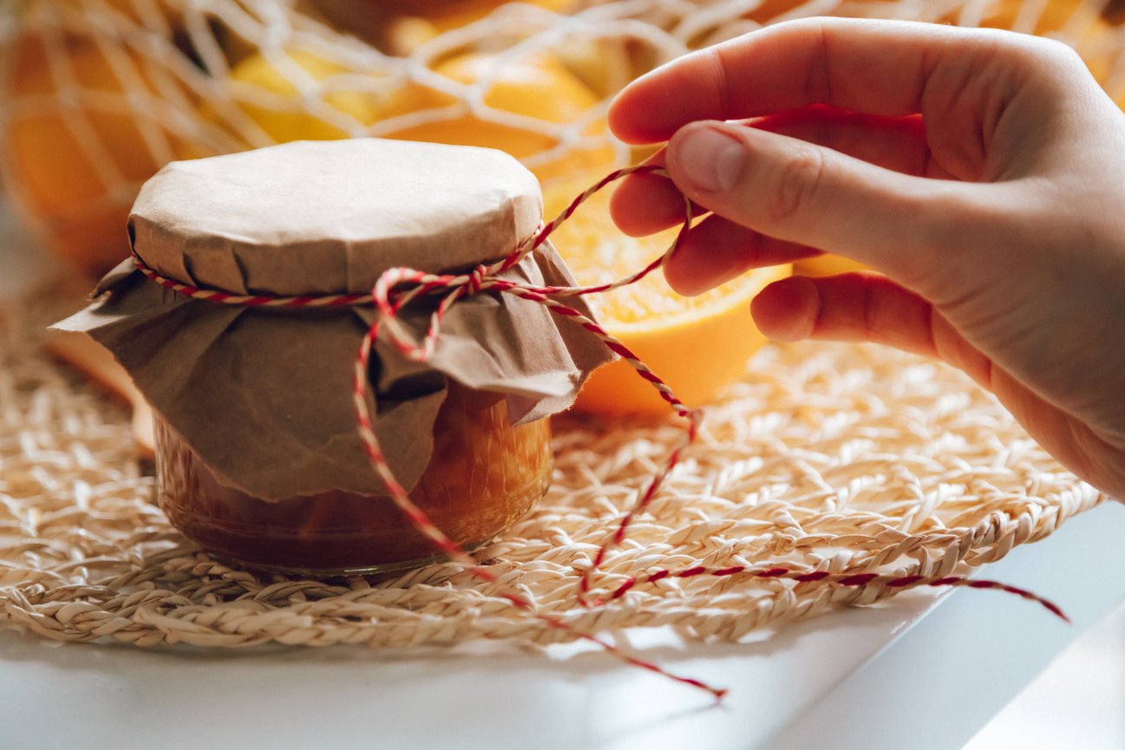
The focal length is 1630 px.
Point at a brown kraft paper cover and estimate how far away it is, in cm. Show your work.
Pixel: (309, 355)
Endpoints: (61, 328), (569, 283)
Span in pixels = √((569 - 61)² + (328 - 283)²) = 510 px
Real span ≈ 9.1 cm
Distance from the camera = focal length · real span / span in pixels = 1630 · 9.1 / 510 = 29.1 cm
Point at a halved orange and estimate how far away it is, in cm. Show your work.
Pixel: (655, 313)
Endpoints: (546, 192), (722, 387)
Span in pixels = √((722 - 546)² + (387 - 192)²) = 263 px
Real span ≈ 6.1 cm
Distance from the camera = focal length · real span / span in pixels = 1630 · 6.1 / 263 = 37.8 cm
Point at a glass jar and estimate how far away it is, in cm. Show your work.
Pixel: (368, 523)
Endpoints: (175, 526), (550, 469)
Span in pixels = √((550 - 175)² + (526 - 469)²) = 379 px
Real span ≈ 7.2 cm
Distance from the camera = focal length · real span / span in pixels = 1630 · 7.2 / 379 = 31.0 cm
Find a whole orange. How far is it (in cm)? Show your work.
Pixel: (506, 101)
Endpoints: (401, 91), (603, 132)
Span in pixels = √((603 - 401)² + (132 - 91)²) = 206 px
Real span ≈ 5.4 cm
Distance from the camera = focal length · real span / span in pixels = 1630 · 5.4 / 206 = 42.7 cm
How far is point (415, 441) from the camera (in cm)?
28.7
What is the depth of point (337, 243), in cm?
28.4
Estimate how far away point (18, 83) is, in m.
0.46
